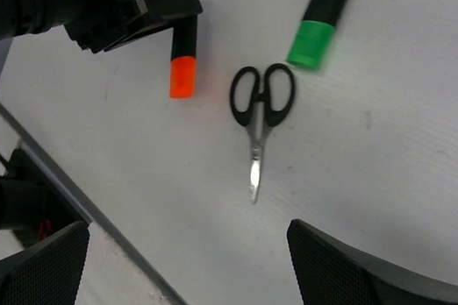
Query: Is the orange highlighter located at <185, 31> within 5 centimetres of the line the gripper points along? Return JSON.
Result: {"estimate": true}
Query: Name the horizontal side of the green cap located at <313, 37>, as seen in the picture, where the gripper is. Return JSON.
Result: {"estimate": "left"}
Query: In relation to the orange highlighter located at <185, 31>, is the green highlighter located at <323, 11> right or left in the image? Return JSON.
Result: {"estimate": "right"}
